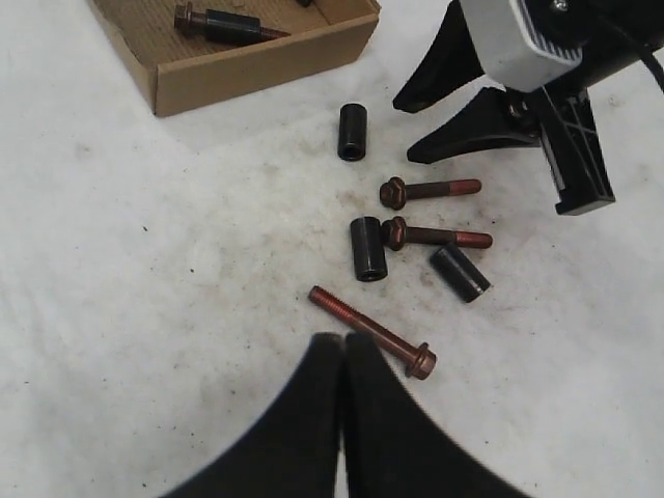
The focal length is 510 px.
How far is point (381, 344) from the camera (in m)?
0.265
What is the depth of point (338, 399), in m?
0.093
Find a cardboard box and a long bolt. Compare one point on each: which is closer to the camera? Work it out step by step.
Cardboard box: at (181, 73), depth ≈ 27.1 cm
Long bolt: at (395, 192), depth ≈ 30.4 cm
Depths: 27.1 < 30.4
Answer: cardboard box
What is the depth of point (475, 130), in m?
0.260
